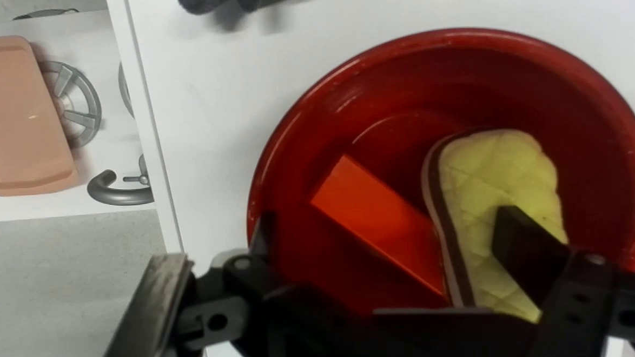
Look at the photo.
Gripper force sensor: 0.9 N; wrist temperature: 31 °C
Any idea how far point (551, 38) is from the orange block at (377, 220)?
11.6 centimeters
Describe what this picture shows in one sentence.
A dark gripper is over a red bowl holding an orange block and a yellow quilted item, with part of a toy-like kitchen set to the left.
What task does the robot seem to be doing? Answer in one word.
Grasping
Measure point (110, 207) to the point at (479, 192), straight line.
62.9 centimeters
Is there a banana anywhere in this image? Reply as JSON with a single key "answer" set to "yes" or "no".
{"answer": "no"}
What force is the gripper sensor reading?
0.9 N
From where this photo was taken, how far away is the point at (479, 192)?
15.8 centimeters
